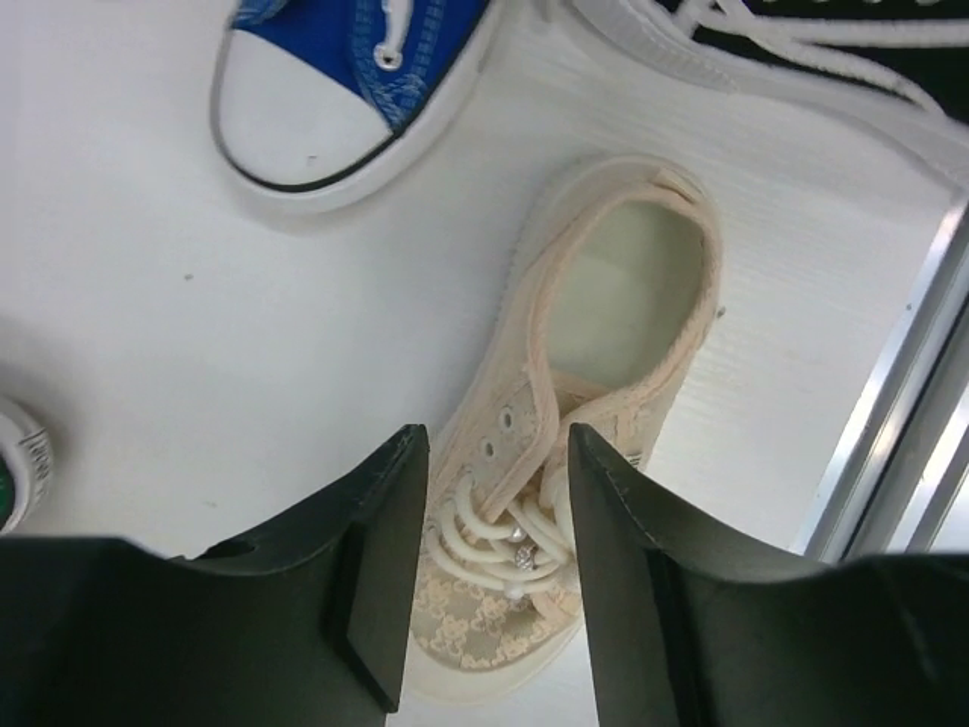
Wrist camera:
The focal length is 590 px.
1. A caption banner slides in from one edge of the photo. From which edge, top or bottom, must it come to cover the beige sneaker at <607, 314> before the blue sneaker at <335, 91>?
bottom
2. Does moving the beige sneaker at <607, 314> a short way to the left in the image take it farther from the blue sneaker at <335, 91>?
no
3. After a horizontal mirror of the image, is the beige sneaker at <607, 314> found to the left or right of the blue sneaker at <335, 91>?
left
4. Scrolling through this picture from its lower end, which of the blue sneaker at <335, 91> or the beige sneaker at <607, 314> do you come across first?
the beige sneaker
